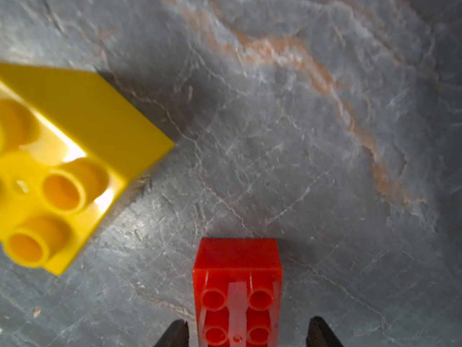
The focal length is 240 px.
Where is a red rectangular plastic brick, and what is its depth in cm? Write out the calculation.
Location: (236, 272)
Edges: (197, 319), (278, 320)
Size in the image = sqrt((278 - 197)^2 + (320 - 319)^2) = 81 px
True size ≈ 3.0 cm
Distance from the camera = focal length * true size / size in the image = 240 * 3.0 / 81 = 8.9 cm
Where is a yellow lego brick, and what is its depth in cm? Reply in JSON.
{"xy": [45, 144], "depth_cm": 4.7}
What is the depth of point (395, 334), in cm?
12.5
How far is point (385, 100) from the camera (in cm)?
8.1
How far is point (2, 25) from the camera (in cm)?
7.1
